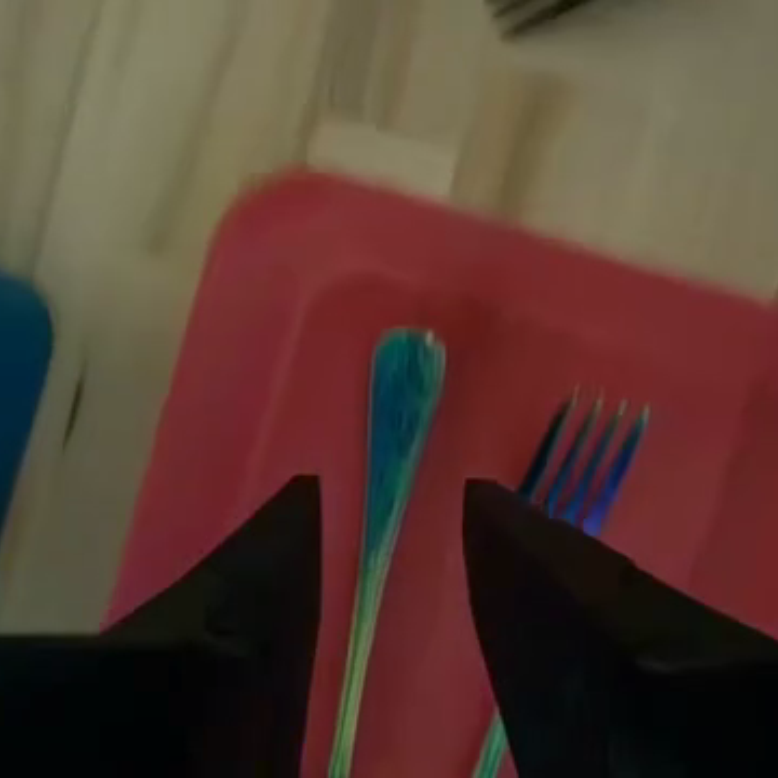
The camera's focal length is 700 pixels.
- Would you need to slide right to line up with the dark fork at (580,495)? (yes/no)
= Yes
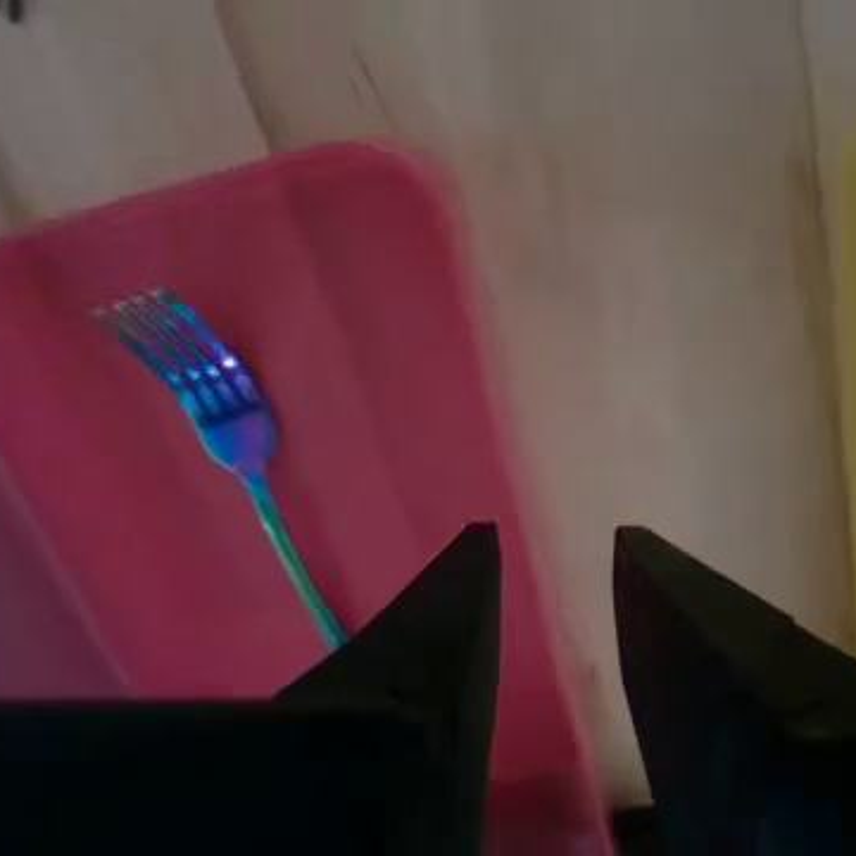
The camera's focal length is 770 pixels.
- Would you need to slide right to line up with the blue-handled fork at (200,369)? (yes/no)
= No
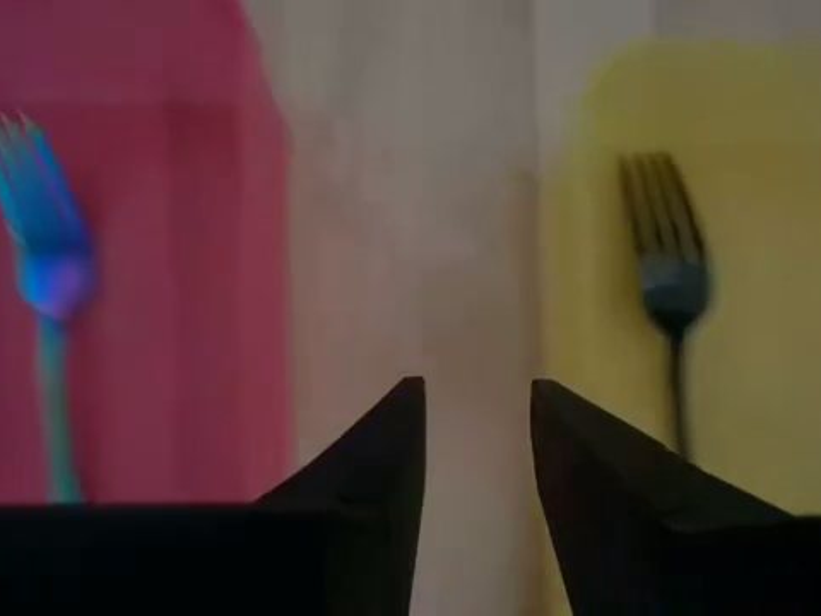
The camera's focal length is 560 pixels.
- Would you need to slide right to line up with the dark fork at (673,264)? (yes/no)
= Yes
